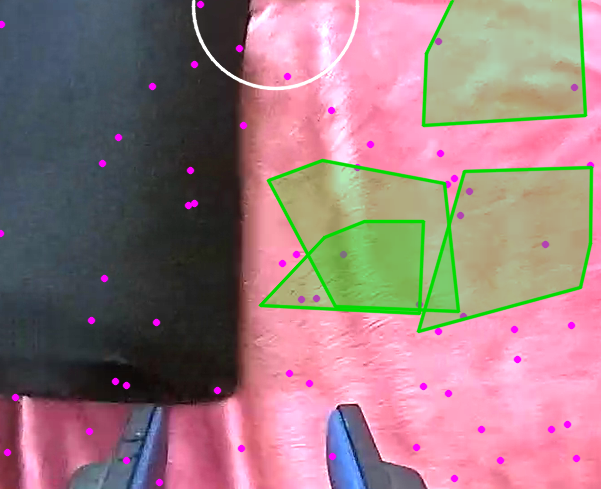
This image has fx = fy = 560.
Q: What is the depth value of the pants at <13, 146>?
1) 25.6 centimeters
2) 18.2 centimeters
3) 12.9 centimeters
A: 3) 12.9 centimeters
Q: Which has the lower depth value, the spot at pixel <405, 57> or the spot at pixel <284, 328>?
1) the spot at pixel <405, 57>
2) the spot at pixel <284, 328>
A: 2) the spot at pixel <284, 328>
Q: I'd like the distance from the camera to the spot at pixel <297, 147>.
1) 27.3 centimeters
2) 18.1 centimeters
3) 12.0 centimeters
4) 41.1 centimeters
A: 2) 18.1 centimeters
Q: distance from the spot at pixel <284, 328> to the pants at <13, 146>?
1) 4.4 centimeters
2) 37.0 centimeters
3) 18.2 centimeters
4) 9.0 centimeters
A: 4) 9.0 centimeters
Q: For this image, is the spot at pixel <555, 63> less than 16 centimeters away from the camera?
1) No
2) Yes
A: 1) No
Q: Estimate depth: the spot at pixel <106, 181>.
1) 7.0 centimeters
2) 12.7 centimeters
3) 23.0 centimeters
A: 2) 12.7 centimeters
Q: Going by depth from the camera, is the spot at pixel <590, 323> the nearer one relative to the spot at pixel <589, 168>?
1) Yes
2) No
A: 1) Yes
